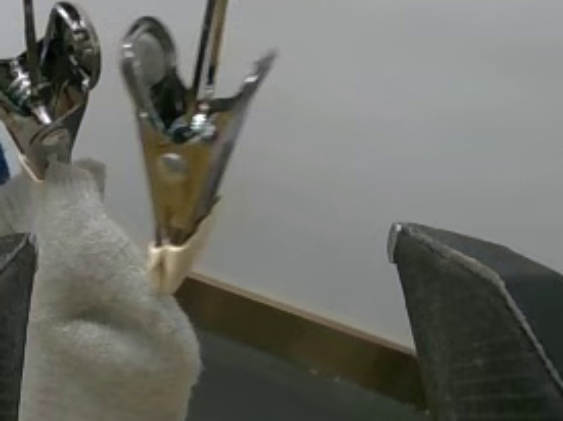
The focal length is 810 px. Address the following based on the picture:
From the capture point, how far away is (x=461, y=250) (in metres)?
0.097

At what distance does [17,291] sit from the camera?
9.1cm

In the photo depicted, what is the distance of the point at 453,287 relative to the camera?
94mm

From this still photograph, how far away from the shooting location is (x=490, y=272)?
3.42 inches

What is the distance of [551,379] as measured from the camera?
0.074 m

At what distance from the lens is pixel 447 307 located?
9.6 centimetres

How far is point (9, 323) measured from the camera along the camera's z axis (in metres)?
0.086

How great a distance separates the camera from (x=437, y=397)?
0.334 ft
